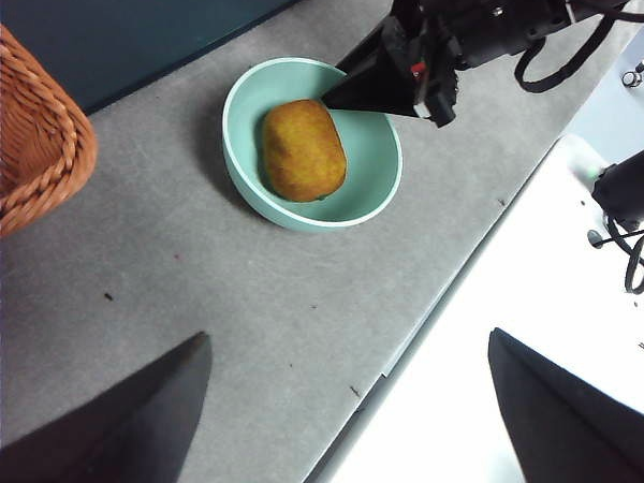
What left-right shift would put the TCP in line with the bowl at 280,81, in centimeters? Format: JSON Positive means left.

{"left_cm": 4.9}

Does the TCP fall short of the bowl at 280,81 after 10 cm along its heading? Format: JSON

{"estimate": true}

